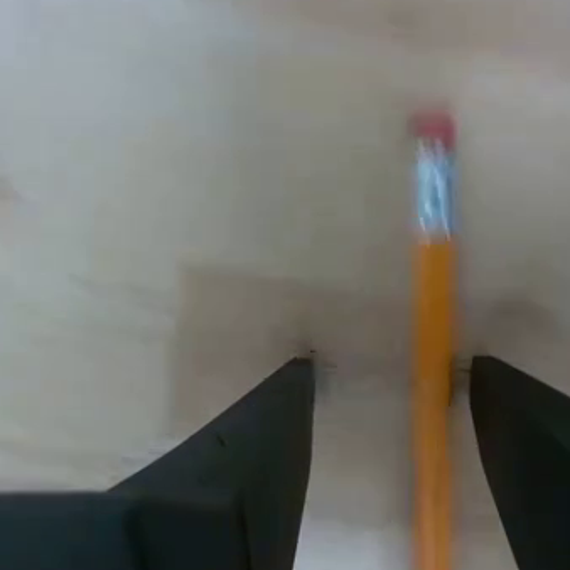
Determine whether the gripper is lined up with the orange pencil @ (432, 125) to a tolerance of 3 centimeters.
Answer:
no
